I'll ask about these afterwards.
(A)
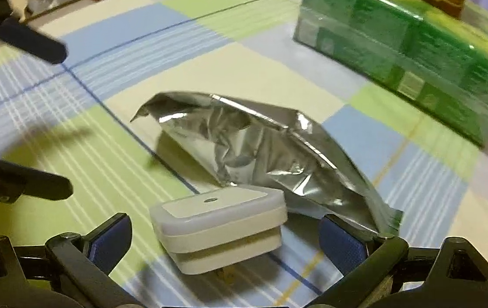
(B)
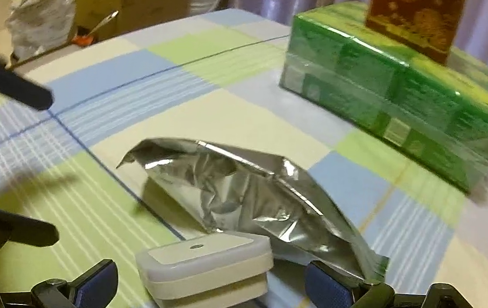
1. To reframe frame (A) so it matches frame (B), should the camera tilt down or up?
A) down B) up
B
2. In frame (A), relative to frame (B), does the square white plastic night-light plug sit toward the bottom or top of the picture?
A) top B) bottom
A
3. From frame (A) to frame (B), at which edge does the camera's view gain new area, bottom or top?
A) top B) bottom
A
